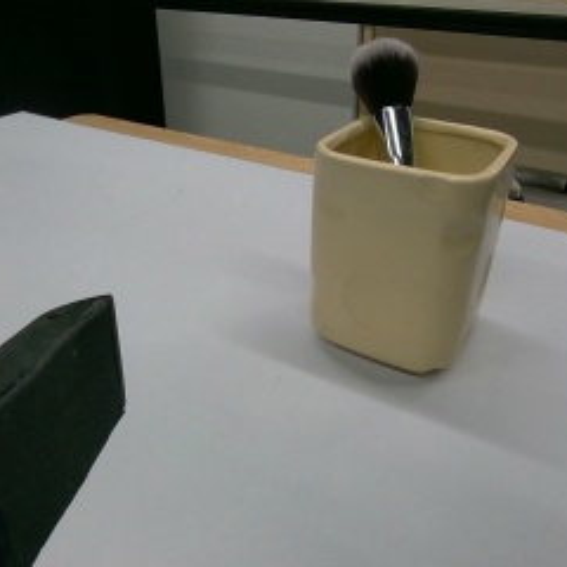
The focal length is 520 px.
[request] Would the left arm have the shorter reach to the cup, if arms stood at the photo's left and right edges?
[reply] no
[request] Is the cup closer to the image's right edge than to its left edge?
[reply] yes
